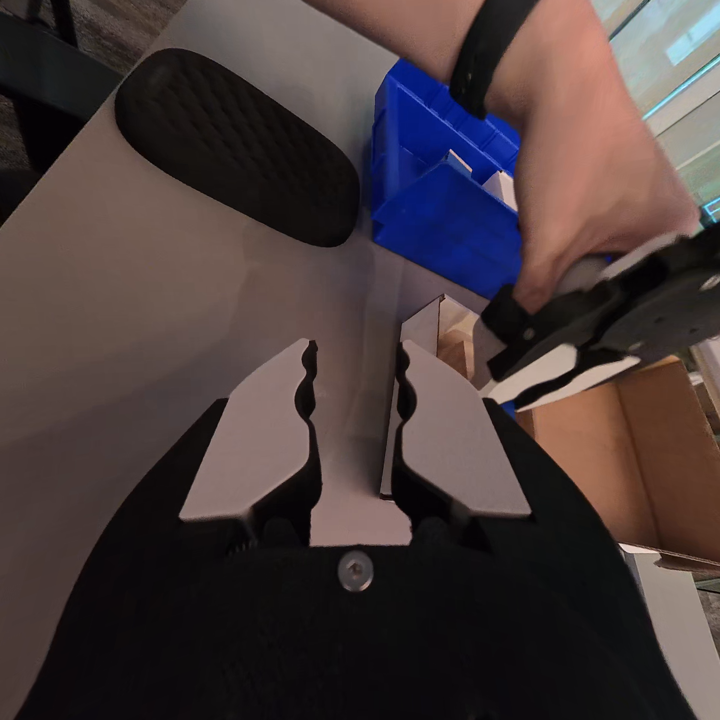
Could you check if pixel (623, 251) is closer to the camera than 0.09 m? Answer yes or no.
No
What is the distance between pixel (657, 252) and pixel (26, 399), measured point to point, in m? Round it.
Looks like 0.27 m.
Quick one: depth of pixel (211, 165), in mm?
Approximately 213 mm.
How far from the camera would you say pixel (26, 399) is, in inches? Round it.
I'd estimate 5 in.
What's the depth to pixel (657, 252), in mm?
The camera is 115 mm from pixel (657, 252).
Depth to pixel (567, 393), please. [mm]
Around 202 mm.
